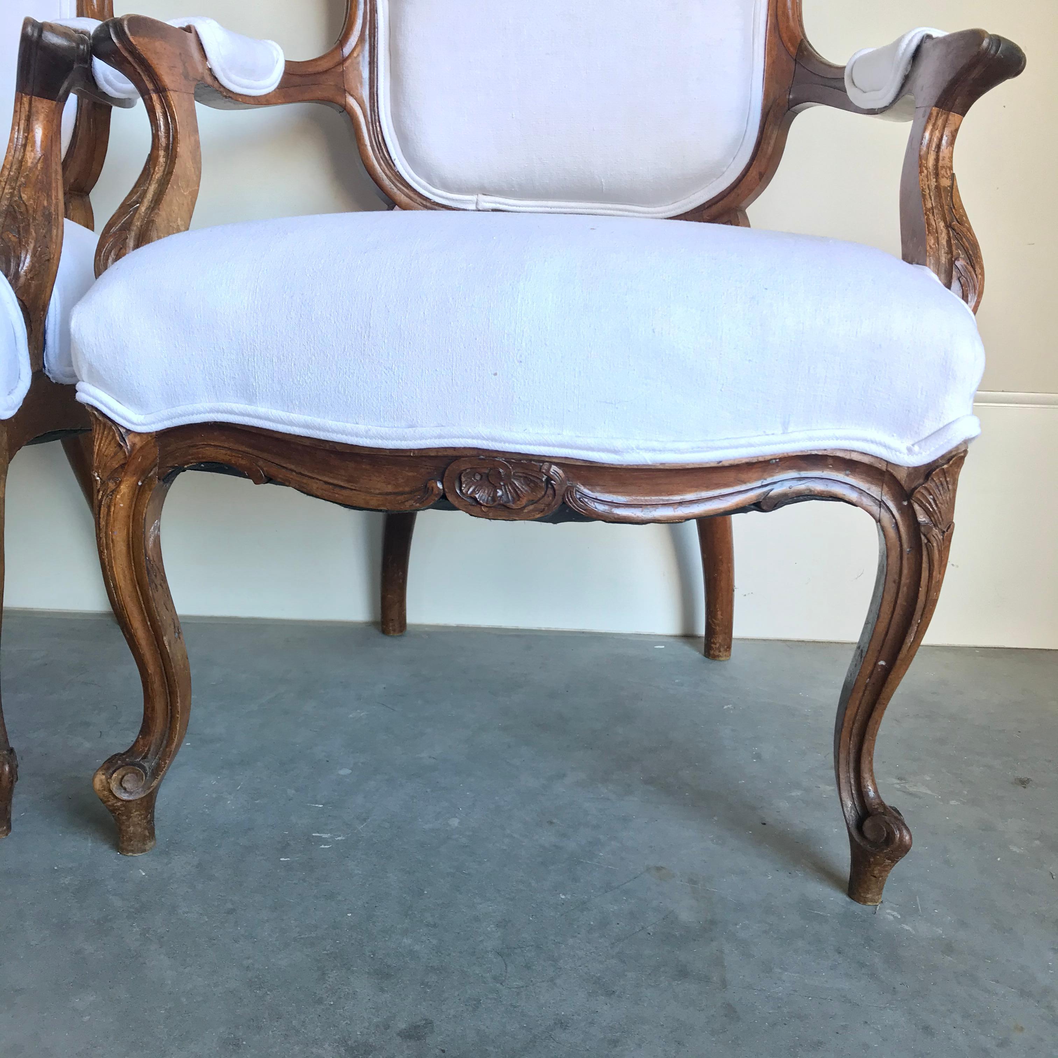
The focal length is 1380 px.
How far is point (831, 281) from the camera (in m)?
0.87
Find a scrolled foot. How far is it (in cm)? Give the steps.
Location: (128, 804)
Opposite edges: (115, 762), (143, 853)
Apparent span = √((143 − 115)² + (853 − 762)²) = 95 px
Actual span ≈ 7.1 cm
Distance = focal length × actual span / apparent span = 1380 × 7.1 / 95 = 103.1 cm
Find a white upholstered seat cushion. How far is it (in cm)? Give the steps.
Location: (536, 339)
Opposite edges: (73, 319), (981, 358)
Apparent span = √((981 − 73)² + (358 − 319)²) = 909 px
Actual span ≈ 58.4 cm
Distance = focal length × actual span / apparent span = 1380 × 58.4 / 909 = 88.7 cm
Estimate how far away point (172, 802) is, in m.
1.11
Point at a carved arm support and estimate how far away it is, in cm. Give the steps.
Location: (929, 142)
Opposite edges: (918, 47), (973, 309)
Apparent span = √((973 − 918)² + (309 − 47)²) = 268 px
Actual span ≈ 18.6 cm
Distance = focal length × actual span / apparent span = 1380 × 18.6 / 268 = 95.8 cm
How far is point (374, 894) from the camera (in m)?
1.00
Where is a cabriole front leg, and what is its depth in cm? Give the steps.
Location: (888, 665)
Opposite edges: (853, 897), (935, 469)
Apparent span = √((935 − 853)² + (897 − 469)²) = 436 px
Actual span ≈ 30.5 cm
Distance = focal length × actual span / apparent span = 1380 × 30.5 / 436 = 96.5 cm
